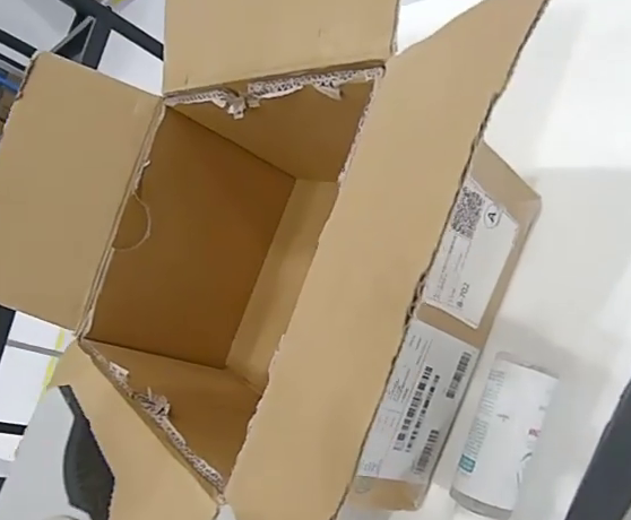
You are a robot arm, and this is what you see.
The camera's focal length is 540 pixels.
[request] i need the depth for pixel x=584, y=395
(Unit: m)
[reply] 0.300 metres.
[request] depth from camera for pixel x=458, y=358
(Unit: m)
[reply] 0.339 metres.
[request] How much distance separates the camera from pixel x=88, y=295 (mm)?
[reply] 511 millimetres.
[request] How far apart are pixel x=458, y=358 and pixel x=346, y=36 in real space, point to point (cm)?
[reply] 20.0 centimetres.
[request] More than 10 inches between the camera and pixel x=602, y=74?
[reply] Yes.
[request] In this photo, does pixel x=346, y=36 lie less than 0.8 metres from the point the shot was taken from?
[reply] Yes.
